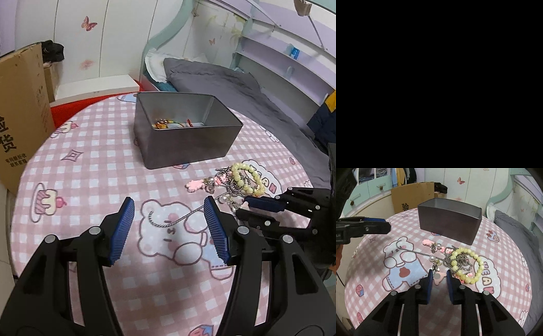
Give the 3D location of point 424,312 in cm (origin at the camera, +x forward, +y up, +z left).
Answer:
(8.7, -8.4, 2.0)

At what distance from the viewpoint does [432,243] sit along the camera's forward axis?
0.162m

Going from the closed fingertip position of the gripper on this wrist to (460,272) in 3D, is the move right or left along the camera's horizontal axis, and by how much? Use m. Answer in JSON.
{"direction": "right", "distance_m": 0.030}

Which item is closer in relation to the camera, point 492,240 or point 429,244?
point 429,244

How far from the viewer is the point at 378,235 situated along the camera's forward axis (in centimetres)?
18.6

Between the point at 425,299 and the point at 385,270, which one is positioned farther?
the point at 385,270

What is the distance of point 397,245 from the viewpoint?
16.5 centimetres

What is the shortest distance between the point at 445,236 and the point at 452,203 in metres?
0.108

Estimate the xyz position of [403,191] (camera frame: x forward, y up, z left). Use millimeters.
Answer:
(591, 632, 371)

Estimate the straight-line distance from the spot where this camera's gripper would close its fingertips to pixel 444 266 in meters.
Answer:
0.016

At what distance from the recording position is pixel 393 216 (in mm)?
262

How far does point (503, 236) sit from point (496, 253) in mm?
117

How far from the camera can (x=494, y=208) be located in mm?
898

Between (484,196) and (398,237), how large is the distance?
138.6 centimetres

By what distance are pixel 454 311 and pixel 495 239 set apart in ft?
0.704

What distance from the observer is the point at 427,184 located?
24.13 inches

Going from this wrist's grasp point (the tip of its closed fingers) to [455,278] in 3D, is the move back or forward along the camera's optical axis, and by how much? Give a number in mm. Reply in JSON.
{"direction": "back", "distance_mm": 34}

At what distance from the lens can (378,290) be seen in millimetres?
97

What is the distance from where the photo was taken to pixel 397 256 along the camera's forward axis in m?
0.145

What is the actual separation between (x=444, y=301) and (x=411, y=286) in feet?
0.184

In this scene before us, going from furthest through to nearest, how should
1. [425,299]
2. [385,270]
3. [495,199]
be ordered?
[495,199] → [385,270] → [425,299]

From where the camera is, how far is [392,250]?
15.4 cm

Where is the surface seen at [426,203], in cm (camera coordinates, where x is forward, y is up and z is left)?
(18.2, 12.8, 3.4)

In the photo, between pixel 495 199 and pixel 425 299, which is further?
pixel 495 199

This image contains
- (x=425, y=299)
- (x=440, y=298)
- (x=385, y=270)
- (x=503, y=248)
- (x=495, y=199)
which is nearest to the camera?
(x=425, y=299)

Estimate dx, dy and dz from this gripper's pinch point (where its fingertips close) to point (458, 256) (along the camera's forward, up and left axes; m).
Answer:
(0.006, 0.028, -0.032)

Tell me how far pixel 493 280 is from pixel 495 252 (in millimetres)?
79
